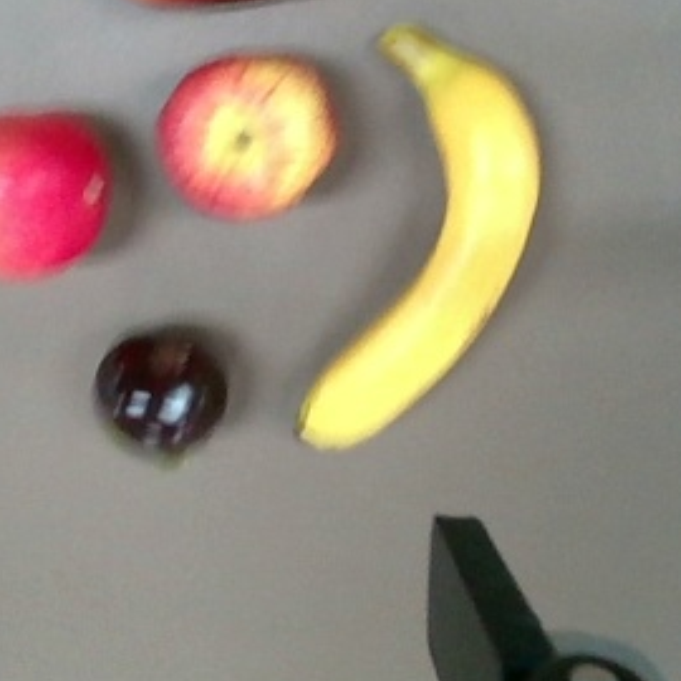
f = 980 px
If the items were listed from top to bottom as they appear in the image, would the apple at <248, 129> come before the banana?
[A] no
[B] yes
B
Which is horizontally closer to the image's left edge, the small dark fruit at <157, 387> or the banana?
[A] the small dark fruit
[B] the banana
A
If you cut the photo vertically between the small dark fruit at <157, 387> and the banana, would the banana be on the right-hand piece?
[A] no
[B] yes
B
